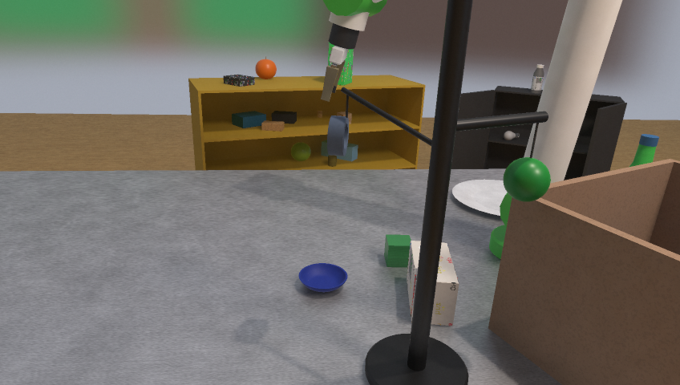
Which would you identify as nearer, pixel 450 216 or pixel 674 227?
pixel 674 227

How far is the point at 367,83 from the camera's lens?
1854mm

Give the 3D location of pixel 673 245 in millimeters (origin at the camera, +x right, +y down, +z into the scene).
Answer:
(569, 91, 807)

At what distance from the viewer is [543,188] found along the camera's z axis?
537 mm

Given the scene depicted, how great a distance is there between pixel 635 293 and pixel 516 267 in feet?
0.519

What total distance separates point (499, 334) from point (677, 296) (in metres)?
0.264

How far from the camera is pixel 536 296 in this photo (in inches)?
24.31

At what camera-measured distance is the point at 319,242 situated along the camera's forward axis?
3.094 ft

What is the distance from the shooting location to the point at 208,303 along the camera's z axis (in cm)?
73.7

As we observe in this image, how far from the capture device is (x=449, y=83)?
467 mm

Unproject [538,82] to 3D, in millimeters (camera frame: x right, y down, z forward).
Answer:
(944, -524, 2246)

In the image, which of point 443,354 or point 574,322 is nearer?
point 574,322

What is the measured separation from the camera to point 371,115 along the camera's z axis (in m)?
2.092

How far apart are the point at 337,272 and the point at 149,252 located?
0.357m

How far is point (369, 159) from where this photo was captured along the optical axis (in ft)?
6.678

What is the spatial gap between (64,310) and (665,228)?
3.232 feet

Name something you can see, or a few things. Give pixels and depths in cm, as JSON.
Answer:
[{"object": "ball", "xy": [527, 179], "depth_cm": 53.4}, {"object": "block", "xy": [397, 250], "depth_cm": 85.1}]

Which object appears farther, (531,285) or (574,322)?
(531,285)
